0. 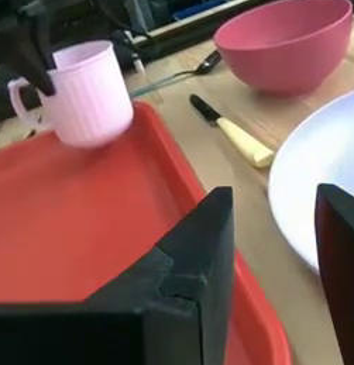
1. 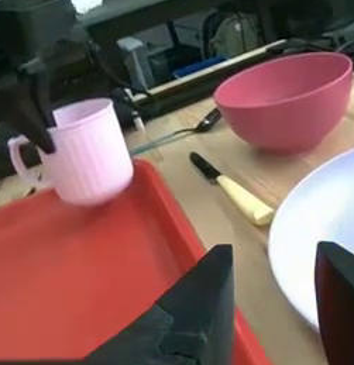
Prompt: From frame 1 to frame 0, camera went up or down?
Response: down

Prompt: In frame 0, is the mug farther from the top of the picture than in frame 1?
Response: no

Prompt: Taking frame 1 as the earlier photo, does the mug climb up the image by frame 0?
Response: yes

